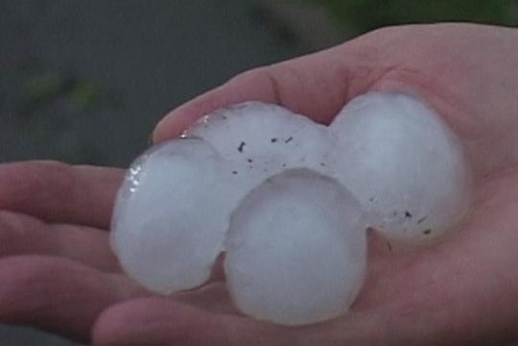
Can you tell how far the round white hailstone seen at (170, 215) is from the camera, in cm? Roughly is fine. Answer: 58 cm
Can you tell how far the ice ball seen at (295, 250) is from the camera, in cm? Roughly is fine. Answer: 57 cm
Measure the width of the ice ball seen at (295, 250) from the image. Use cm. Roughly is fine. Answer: 4 cm
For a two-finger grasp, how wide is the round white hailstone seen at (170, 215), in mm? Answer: 42 mm
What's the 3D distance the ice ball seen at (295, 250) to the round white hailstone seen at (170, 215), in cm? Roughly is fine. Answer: 4 cm
